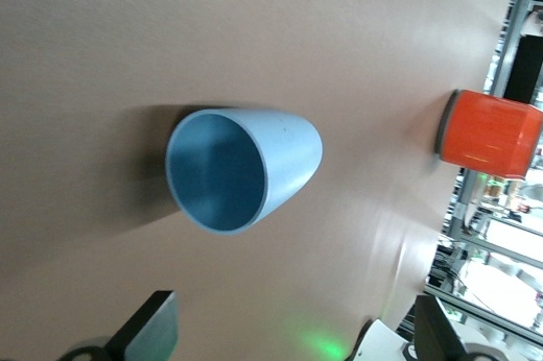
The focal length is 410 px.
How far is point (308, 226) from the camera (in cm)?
47.3
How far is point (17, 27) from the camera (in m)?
0.166
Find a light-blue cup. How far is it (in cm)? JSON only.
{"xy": [236, 162], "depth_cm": 29.2}
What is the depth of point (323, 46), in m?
0.382
